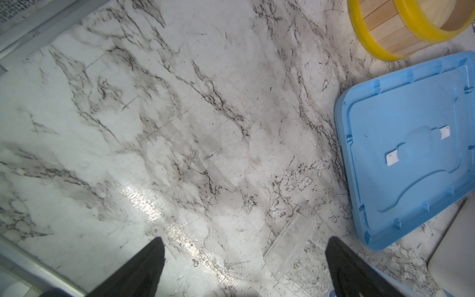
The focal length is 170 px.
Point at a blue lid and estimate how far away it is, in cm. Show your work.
Location: (404, 115)
Opposite edges: (401, 69), (429, 218)
Size in pixels = √((429 - 401)² + (218 - 69)²) = 152 px
True size ≈ 25.0 cm
Distance from the camera = focal length · true size / size in pixels = 170 · 25.0 / 152 = 28.0 cm
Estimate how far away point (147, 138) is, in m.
0.176
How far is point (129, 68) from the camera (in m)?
0.167
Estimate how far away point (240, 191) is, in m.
0.209
